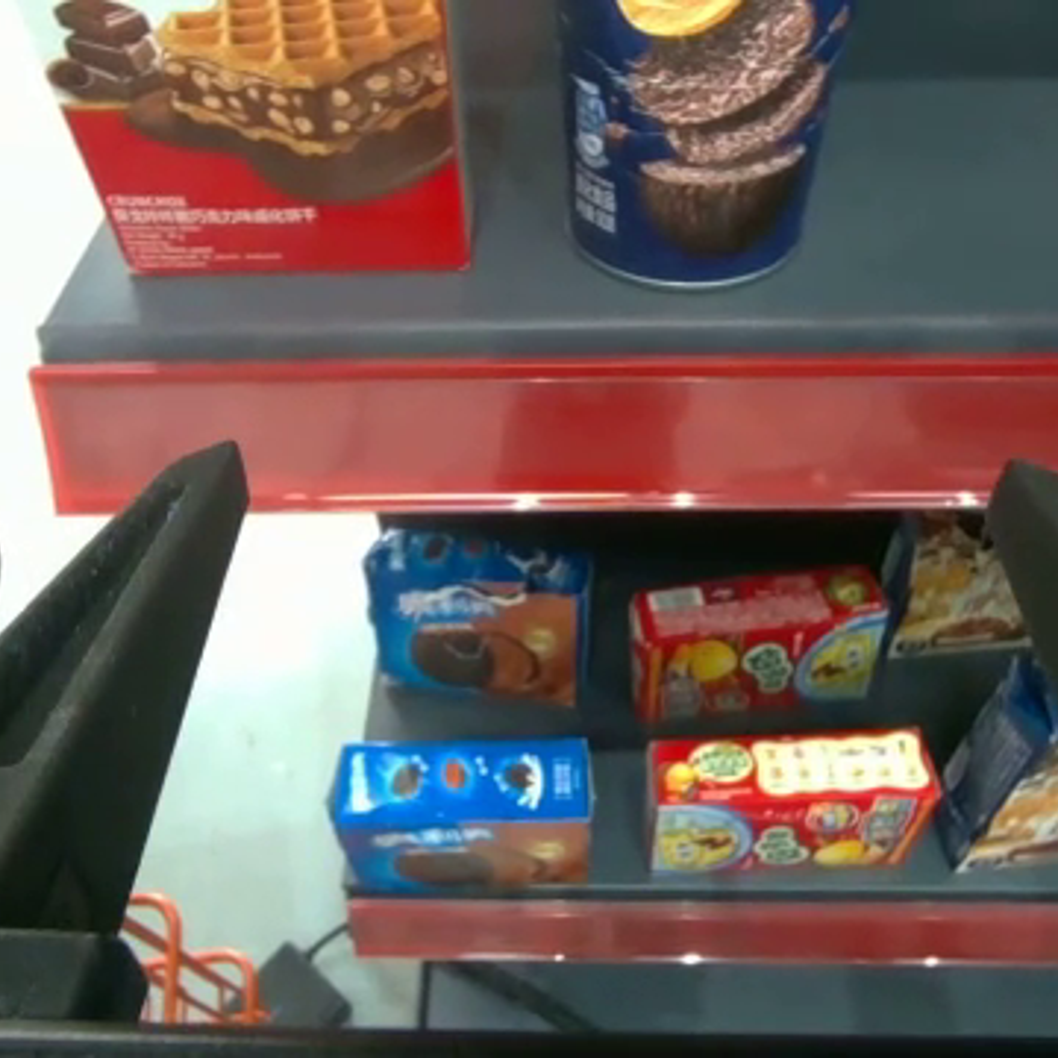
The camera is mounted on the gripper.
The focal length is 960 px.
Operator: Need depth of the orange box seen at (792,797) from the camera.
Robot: roughly 0.461 m
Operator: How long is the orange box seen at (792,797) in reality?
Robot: roughly 0.139 m
